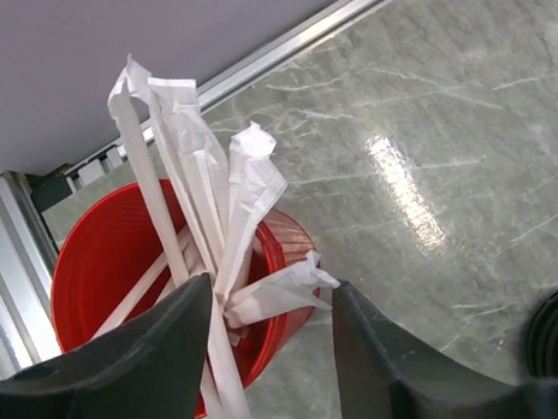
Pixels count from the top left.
The distance from the surface at x=125, y=212 to the surface at x=385, y=288 is nineteen centimetres.
Along the camera's viewing axis, the surface at x=232, y=31 is thirty-six centimetres out.
Between the surface at x=461, y=287 and the surface at x=119, y=163, the one lying at greater depth is the surface at x=119, y=163.
